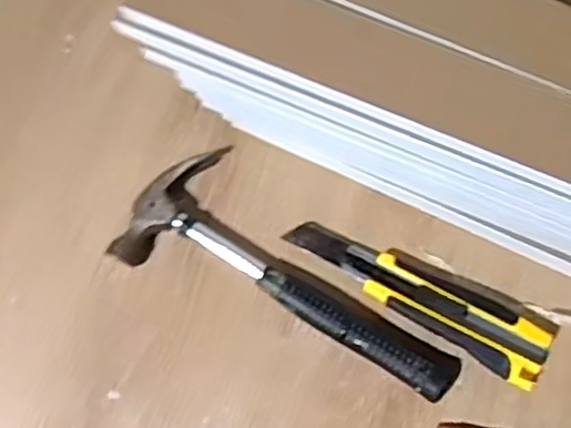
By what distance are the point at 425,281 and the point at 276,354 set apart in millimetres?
106

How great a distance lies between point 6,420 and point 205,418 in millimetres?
123

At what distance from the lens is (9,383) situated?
45.8 cm

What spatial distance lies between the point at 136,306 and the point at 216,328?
0.174 ft

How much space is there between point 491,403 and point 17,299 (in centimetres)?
31.0

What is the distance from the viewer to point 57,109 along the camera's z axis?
500 mm

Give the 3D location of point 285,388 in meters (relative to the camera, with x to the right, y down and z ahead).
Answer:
(0.000, 0.110, 0.454)

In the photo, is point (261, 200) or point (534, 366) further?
point (261, 200)

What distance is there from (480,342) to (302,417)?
0.399 ft

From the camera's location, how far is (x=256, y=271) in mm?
461

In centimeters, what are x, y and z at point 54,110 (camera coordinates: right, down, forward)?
(-15.7, -7.1, 49.9)

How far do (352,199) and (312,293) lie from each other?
75mm

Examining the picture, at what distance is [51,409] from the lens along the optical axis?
0.45m

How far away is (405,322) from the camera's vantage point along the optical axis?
0.46 meters

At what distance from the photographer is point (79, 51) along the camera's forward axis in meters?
0.51

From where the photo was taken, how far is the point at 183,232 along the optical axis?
467mm

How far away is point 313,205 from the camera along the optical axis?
488 millimetres

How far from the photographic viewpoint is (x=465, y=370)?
45.7 cm

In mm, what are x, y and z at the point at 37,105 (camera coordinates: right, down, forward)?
(-170, -74, 502)
